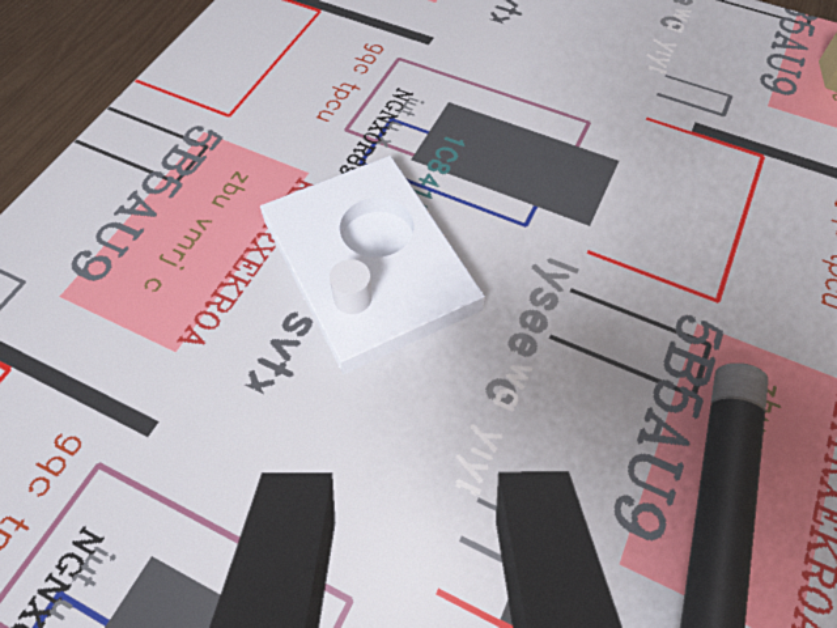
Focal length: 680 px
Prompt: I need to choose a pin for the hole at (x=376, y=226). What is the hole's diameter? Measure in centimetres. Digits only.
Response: 3

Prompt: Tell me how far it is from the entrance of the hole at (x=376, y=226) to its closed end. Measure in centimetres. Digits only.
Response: 1

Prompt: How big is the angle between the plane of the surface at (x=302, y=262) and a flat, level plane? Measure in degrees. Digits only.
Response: 0

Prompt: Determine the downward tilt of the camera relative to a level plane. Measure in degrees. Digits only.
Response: 60

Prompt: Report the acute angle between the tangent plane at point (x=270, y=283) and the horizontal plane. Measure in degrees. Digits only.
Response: 0

